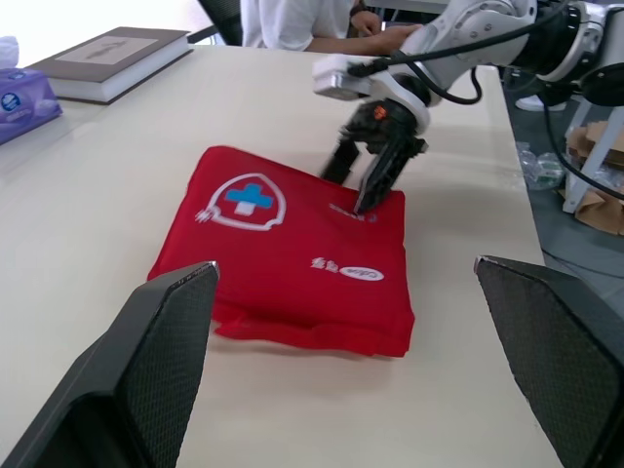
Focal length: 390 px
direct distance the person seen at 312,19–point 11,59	24.2 inches
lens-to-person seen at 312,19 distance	34.6 inches
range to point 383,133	12.6 inches
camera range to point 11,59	19.2 inches
